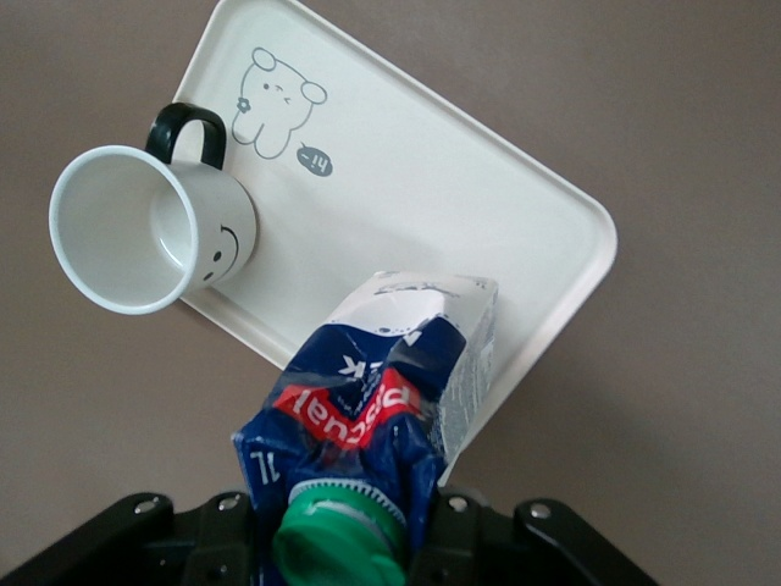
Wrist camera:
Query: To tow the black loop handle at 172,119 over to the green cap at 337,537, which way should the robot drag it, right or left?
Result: right
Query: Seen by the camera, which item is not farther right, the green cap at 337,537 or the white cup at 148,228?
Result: the white cup
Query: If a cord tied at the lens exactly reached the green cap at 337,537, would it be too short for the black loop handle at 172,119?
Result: yes
